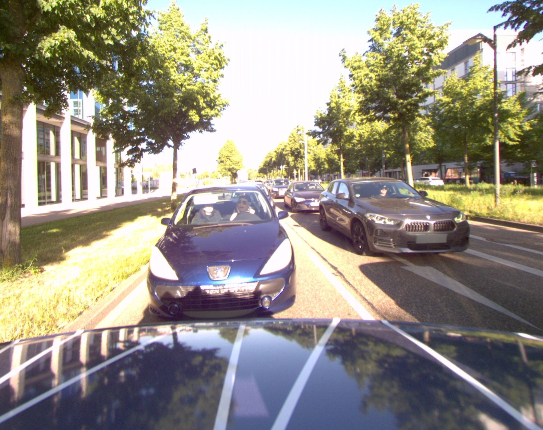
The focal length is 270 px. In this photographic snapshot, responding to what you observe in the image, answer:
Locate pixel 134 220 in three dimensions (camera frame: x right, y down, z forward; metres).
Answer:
(-5.99, 0.25, 11.43)

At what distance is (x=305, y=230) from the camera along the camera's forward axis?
905 cm

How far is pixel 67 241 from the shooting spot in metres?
7.43

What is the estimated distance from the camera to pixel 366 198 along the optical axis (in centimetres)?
809

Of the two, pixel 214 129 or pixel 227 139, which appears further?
pixel 227 139

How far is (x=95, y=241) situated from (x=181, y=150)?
25.5 ft

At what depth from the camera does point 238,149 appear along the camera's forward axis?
62.7 m

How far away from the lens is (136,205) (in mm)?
18745

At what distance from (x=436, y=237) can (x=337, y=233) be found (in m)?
2.32

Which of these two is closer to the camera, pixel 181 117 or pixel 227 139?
pixel 181 117

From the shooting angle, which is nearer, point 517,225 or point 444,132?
point 517,225

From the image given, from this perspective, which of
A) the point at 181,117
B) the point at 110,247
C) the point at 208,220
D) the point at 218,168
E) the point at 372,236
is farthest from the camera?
the point at 218,168

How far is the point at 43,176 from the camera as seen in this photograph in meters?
20.3

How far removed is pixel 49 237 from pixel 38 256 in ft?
6.99

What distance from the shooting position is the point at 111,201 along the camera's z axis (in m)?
23.0

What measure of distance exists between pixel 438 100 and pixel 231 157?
117 feet

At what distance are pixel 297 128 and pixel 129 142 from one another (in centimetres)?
3482

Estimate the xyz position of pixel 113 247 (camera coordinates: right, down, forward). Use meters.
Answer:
(-3.97, 0.81, 6.62)

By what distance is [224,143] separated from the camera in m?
52.0

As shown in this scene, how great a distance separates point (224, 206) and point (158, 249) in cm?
134

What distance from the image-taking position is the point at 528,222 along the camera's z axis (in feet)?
27.3

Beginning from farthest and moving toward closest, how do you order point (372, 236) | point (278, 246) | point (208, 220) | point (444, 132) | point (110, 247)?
point (444, 132), point (110, 247), point (372, 236), point (208, 220), point (278, 246)

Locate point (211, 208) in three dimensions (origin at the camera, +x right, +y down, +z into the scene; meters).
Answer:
(-0.99, -0.11, 4.36)
